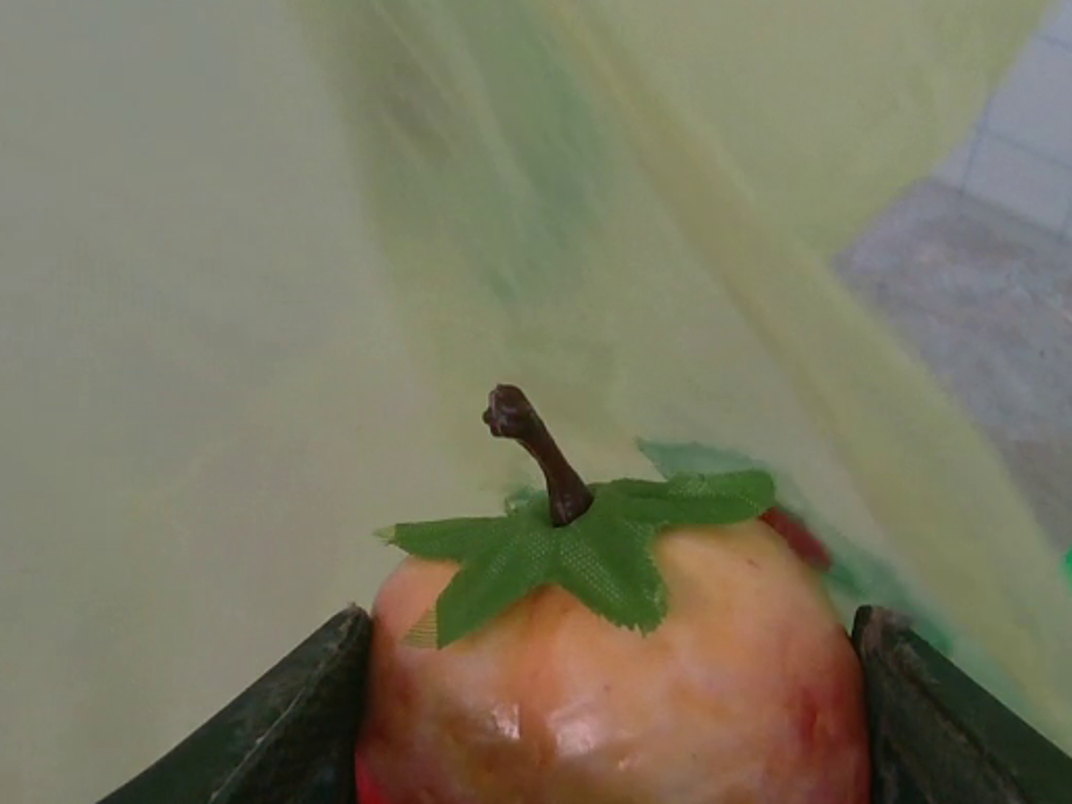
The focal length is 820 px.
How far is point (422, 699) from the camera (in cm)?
7.6
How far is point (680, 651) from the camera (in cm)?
7.6
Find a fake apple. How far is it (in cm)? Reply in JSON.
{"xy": [609, 692], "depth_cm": 7.3}
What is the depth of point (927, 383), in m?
0.45
